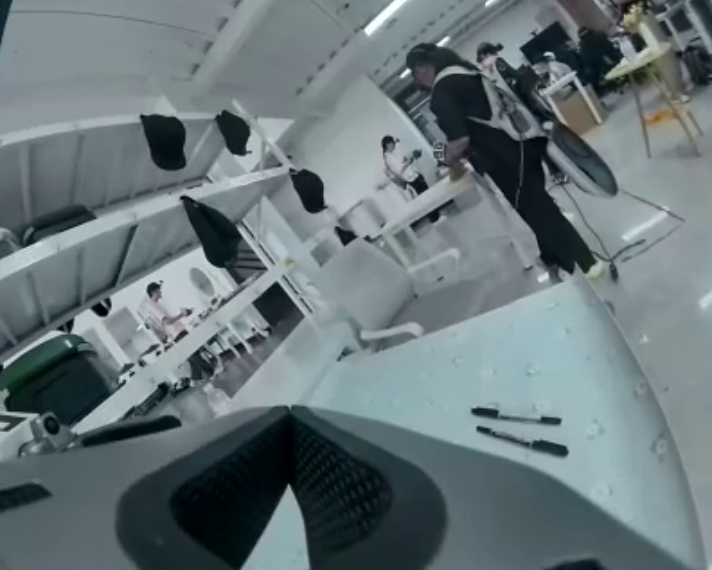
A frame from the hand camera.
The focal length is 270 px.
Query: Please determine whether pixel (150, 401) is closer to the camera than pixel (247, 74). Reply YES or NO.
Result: NO
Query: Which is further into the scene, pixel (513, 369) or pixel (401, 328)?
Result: pixel (401, 328)
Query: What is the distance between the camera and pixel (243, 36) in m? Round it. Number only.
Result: 1.6
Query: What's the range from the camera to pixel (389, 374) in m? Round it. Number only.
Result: 0.7
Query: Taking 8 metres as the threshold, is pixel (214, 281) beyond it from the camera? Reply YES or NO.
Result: NO
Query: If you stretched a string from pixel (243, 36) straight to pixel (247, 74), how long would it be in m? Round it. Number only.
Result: 0.8
